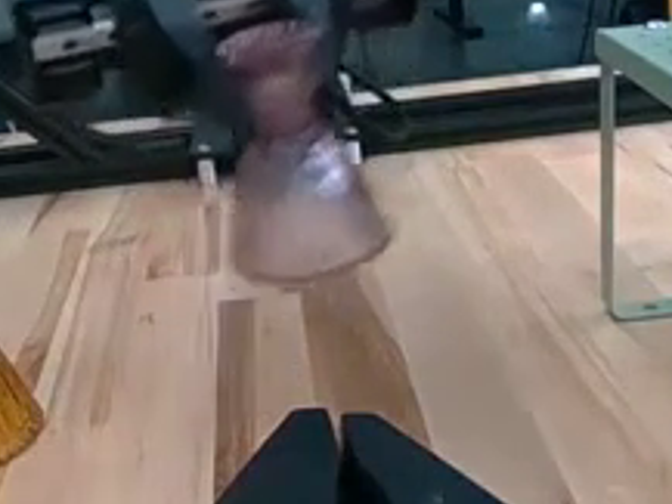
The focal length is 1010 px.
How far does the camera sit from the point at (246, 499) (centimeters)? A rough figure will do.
8 centimeters
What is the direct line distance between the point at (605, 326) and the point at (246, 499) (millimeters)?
441 millimeters
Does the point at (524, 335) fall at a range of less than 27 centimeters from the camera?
no
